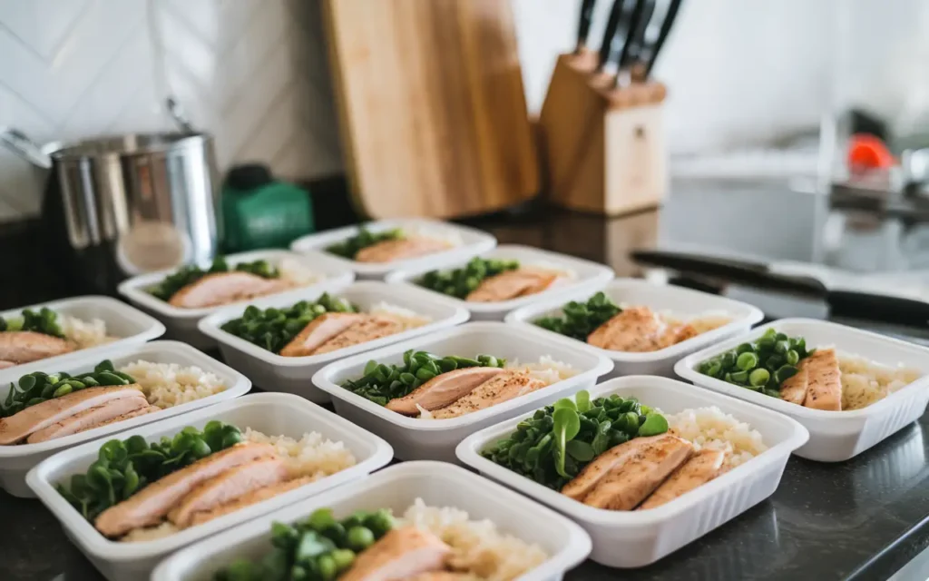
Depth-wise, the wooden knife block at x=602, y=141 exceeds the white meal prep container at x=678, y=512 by 61.5 cm.
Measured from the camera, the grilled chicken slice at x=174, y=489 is 68.1 cm away.
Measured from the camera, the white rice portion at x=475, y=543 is 64.6 cm away.
